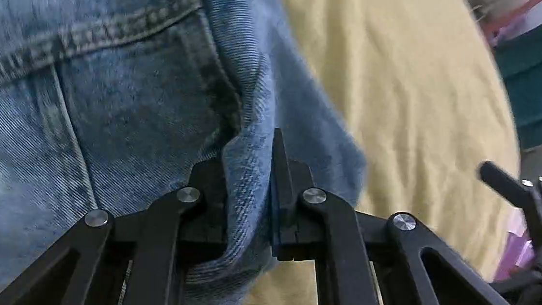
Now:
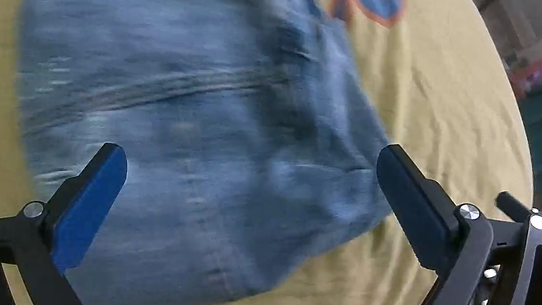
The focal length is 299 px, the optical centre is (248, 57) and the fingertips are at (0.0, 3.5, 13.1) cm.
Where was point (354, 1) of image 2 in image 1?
out of view
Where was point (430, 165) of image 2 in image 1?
[399, 140]
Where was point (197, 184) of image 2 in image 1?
[79, 194]
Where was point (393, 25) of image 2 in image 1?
out of view
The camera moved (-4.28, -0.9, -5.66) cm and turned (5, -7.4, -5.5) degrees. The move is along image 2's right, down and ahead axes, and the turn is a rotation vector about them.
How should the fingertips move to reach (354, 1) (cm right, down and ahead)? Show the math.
Same point in image 1: out of view, so can't triangulate
Depth ~ 31.1 cm
Right of the camera ~ 11.8 cm
Down from the camera ~ -6.2 cm
From the fingertips = (right, down, depth) - fingertips = (11.8, -6.2, 31.1) - (0.0, 3.5, 13.1) = (11.8, -9.7, 18.0) cm
Is that point where the fingertips would close? no
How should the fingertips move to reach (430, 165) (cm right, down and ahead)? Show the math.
Same point in image 1: (399, 140)
Lens distortion: too large to triangulate
Depth ~ 25.4 cm
Right of the camera ~ 19.0 cm
Down from the camera ~ 11.2 cm
From the fingertips = (right, down, depth) - fingertips = (19.0, 11.2, 25.4) - (0.0, 3.5, 13.1) = (19.0, 7.7, 12.3) cm
Is that point where the fingertips would close? no
